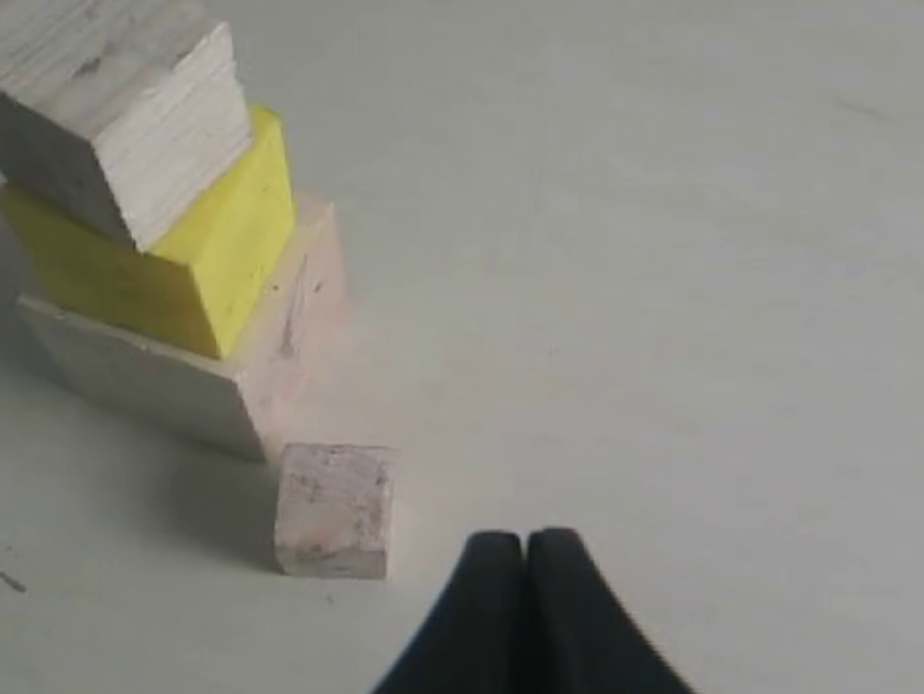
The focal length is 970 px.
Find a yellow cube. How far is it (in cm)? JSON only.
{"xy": [189, 291], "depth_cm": 28.8}
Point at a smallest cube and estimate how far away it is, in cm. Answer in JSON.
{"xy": [333, 518], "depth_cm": 34.2}
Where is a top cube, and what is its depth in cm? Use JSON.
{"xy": [97, 87], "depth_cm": 24.0}
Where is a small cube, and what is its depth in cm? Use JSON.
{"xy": [229, 402], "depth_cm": 34.0}
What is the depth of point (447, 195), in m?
0.46
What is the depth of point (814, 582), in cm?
38.5
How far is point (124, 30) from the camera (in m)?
0.25
